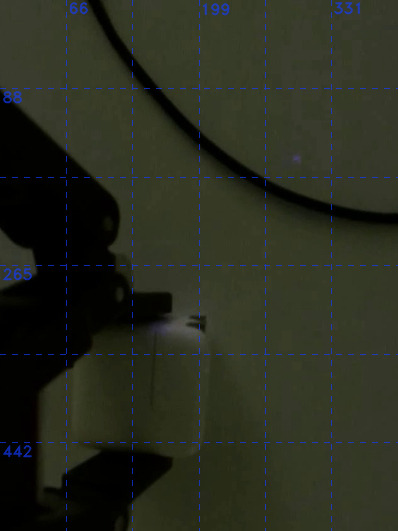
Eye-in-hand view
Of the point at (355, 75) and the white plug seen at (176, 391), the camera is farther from the point at (355, 75).
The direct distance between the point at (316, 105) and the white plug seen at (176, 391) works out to 109 mm.
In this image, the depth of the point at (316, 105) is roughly 166 mm.
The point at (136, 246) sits 183 mm from the camera.
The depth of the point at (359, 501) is 176 mm.
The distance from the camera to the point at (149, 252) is 183 mm.
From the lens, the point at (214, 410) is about 183 mm away.
